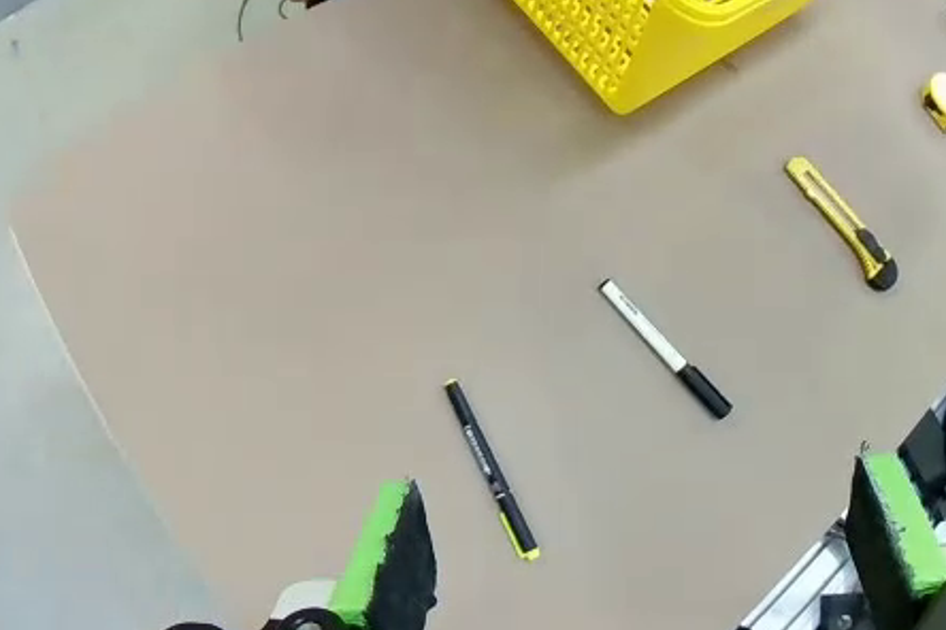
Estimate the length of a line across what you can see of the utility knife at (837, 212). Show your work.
Actual size ~ 14.4 cm
Opposite edges: (797, 157), (891, 286)
Size in pixels = sqrt((891 - 797)**2 + (286 - 157)**2) = 160 px
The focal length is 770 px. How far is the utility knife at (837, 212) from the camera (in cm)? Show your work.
Distance = focal length * actual size / size in pixels = 770 * 14.4 / 160 = 69.3 cm
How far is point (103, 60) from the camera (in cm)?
144.0
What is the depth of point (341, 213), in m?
0.55
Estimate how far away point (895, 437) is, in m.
0.61
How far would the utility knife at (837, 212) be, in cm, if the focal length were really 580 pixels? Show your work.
Distance = focal length * actual size / size in pixels = 580 * 14.4 / 160 = 52.2 cm
